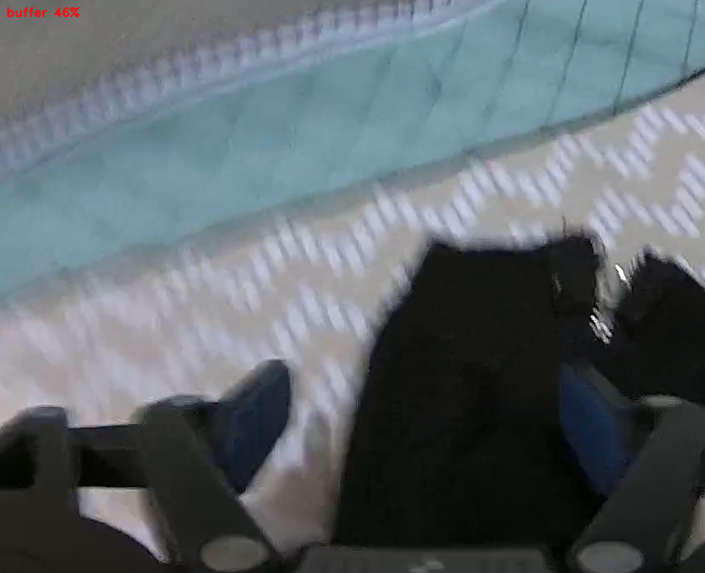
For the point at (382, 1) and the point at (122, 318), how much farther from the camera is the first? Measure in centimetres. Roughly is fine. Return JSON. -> {"result_cm": 5}
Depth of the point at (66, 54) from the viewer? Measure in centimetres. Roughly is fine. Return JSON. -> {"result_cm": 31}
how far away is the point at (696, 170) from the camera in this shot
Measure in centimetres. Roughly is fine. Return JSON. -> {"result_cm": 24}
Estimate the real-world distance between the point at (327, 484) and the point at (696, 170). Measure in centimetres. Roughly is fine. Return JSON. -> {"result_cm": 20}
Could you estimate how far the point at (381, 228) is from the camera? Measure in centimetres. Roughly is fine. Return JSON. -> {"result_cm": 26}
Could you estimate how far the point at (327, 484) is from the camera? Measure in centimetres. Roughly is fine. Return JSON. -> {"result_cm": 19}
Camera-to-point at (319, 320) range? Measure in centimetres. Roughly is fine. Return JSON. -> {"result_cm": 24}
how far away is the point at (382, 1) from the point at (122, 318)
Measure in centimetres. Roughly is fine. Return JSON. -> {"result_cm": 20}
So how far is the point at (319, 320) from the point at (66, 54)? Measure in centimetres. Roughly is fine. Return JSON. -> {"result_cm": 22}
